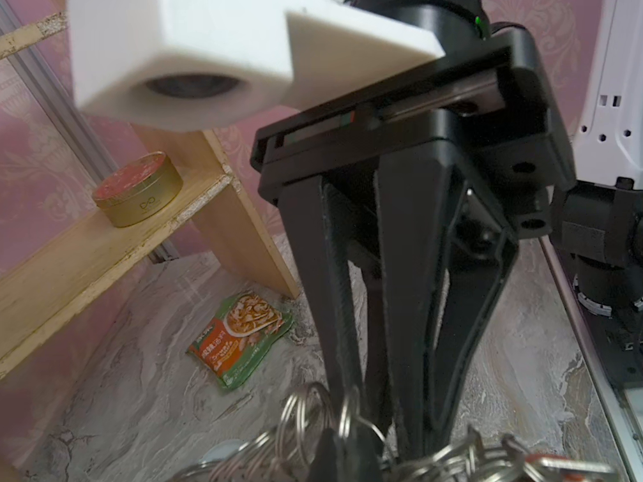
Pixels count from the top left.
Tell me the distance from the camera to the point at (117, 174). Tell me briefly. Around 55.6 cm.
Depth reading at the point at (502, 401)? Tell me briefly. 42.4 cm.
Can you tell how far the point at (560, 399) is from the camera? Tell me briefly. The depth is 40.5 cm.
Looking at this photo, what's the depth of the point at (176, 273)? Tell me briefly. Its depth is about 84.6 cm.
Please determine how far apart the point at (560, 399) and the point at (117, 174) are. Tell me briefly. Somewhere around 55.0 cm.
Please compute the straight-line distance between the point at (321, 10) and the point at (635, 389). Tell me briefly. Looks like 44.4 cm.
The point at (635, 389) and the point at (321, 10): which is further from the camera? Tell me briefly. The point at (635, 389), I'd say.
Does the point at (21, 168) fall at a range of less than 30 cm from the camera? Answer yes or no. no
